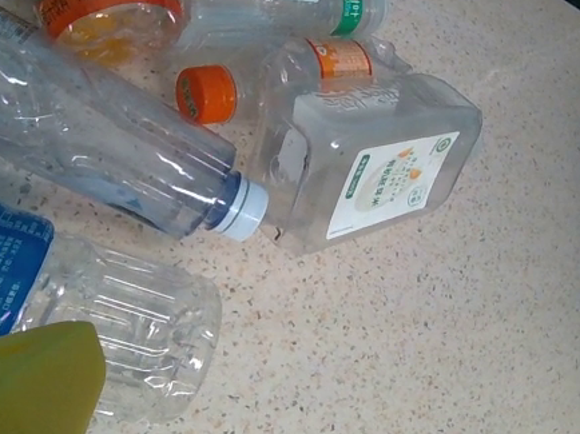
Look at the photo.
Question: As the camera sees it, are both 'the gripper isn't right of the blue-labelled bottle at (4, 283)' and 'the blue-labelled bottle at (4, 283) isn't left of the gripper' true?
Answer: no

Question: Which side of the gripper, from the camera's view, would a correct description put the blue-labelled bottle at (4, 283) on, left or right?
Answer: left

